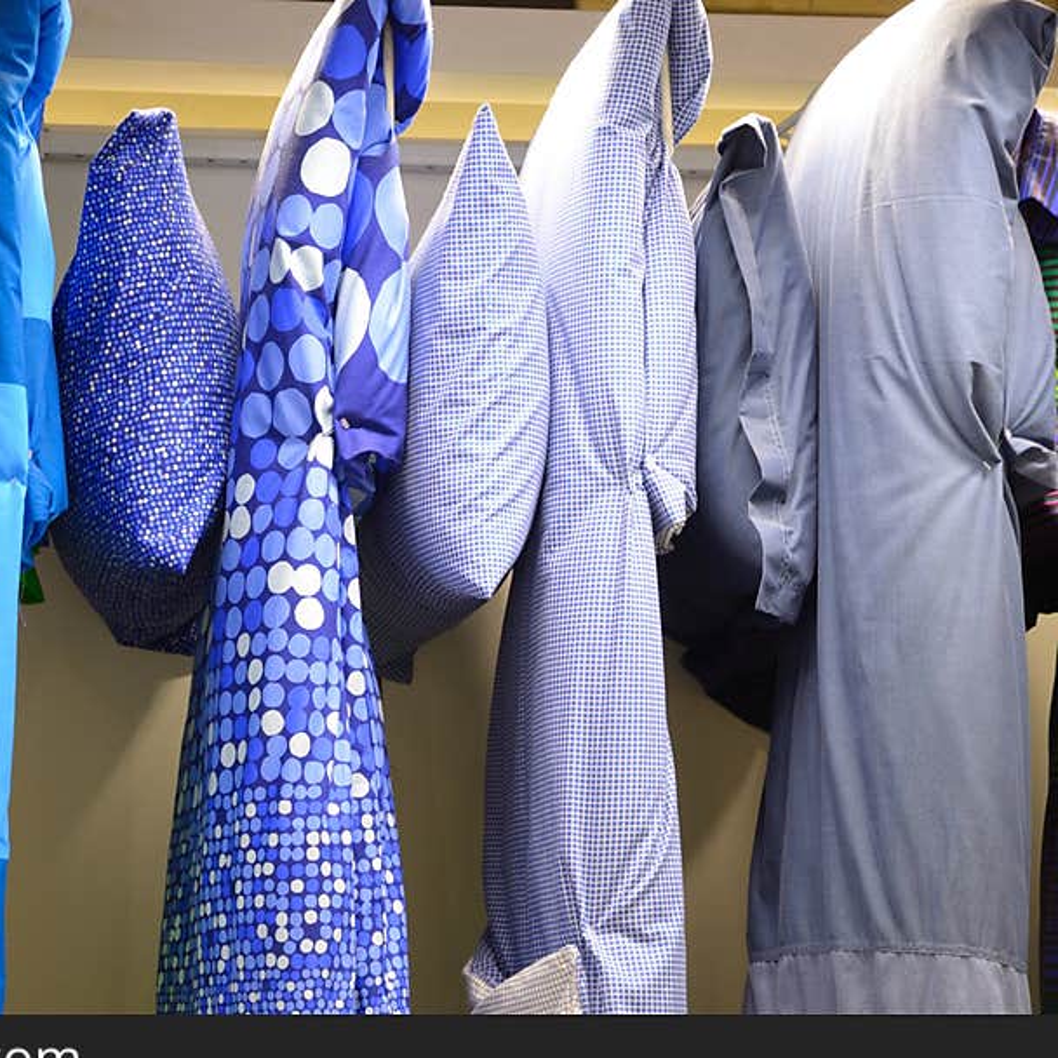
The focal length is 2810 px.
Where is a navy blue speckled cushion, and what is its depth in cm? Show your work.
Position in the image: (147, 392)
Edge pixels: (141, 115), (152, 648)
Size in the image = sqrt((152 - 141)^2 + (648 - 115)^2) = 533 px
Physical size: about 53.0 cm
Depth = focal length * physical size / size in the image = 2810 * 53.0 / 533 = 279.4 cm
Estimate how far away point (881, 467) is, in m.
2.711
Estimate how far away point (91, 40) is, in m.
3.709
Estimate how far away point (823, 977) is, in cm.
266.1
